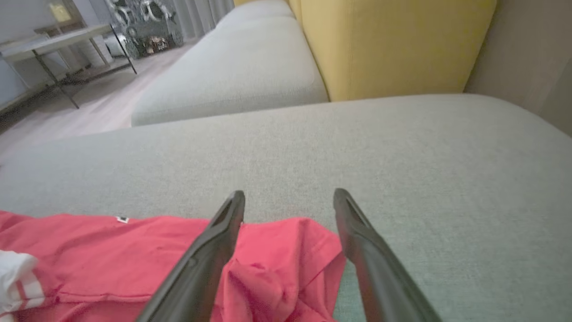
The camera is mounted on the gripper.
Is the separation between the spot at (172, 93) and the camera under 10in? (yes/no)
No
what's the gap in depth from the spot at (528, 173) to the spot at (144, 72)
~77.4in
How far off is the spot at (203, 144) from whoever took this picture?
~13.1in
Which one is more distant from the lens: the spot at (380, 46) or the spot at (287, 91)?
The spot at (287, 91)
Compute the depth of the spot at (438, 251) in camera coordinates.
~7.1in
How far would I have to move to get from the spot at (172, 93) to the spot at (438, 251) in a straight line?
~27.0in
